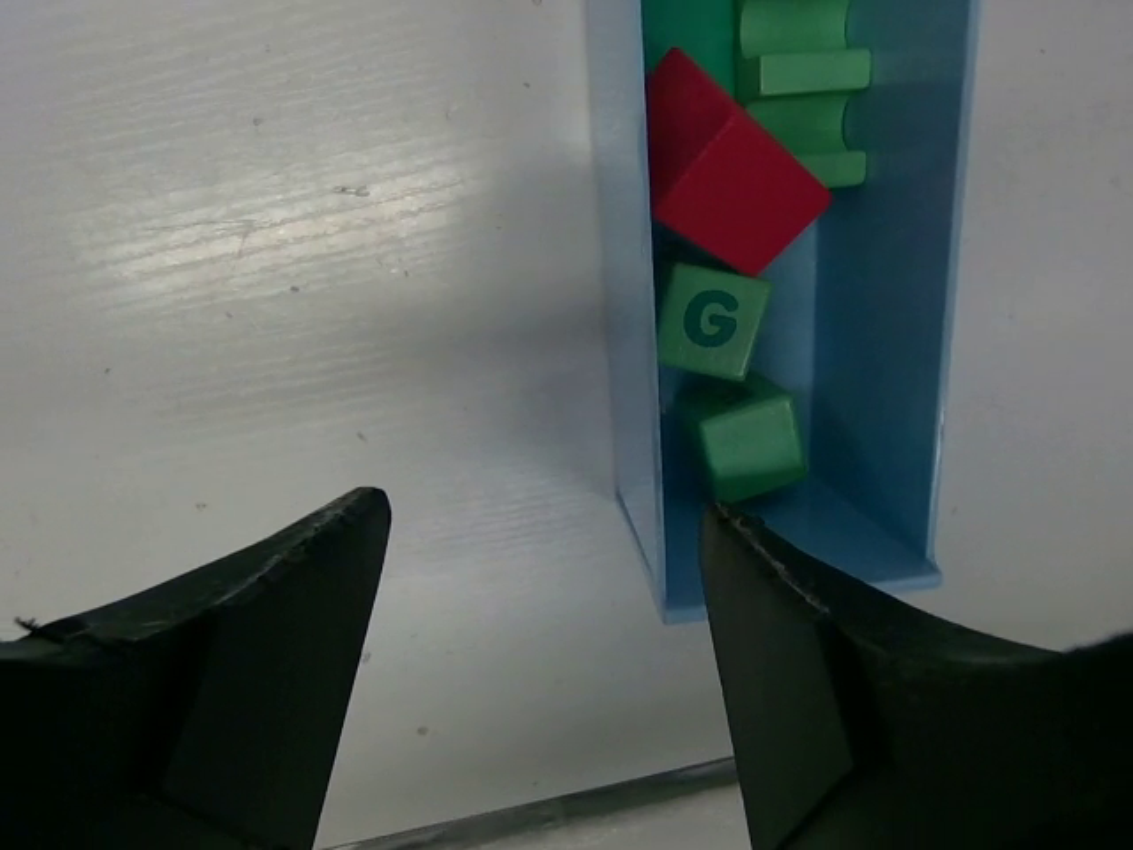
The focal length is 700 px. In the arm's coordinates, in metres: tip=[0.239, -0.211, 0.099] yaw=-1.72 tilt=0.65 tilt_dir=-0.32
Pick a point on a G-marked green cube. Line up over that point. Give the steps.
G-marked green cube: pixel (714, 310)
Where the gripper would land: (515, 418)
Error right in the picture ≈ 0.054 m
Error up in the picture ≈ 0.038 m
Picture right, in the arm's axes = (cos(yaw), sin(yaw)) = (cos(-1.72), sin(-1.72)) = (-0.149, -0.989)
Picture up, in the arm's axes = (-sin(yaw), cos(yaw)) = (0.989, -0.149)
Move = error right × picture right + error up × picture up = 0.054 × (-0.149, -0.989) + 0.038 × (0.989, -0.149) = (0.030, -0.059) m
Target = tip + move = (0.239, -0.211) + (0.030, -0.059) = (0.269, -0.270) m
Distance to move = √(0.030² + (-0.059)²) = 0.066 m
Lined up before moving (within 0.02 m)? 0.066 ≥ 0.02, so no
